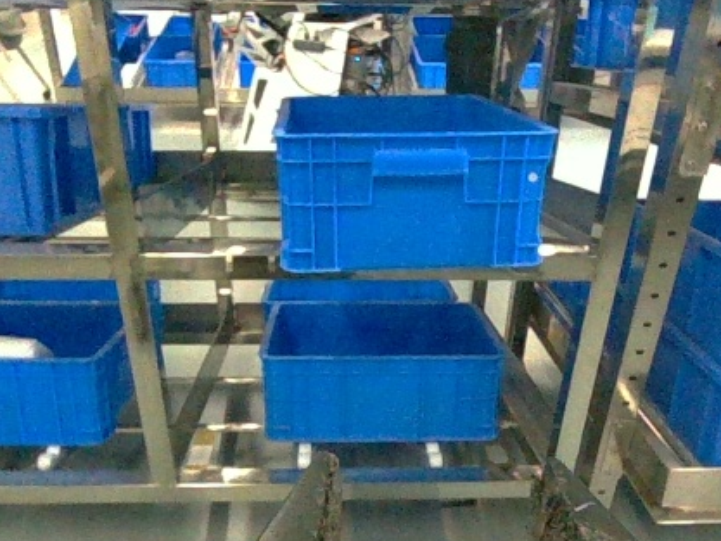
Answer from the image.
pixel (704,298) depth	1069 millimetres
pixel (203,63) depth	1524 millimetres
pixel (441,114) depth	1150 millimetres
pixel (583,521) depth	80 millimetres
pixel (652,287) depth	1021 millimetres
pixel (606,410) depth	1108 millimetres
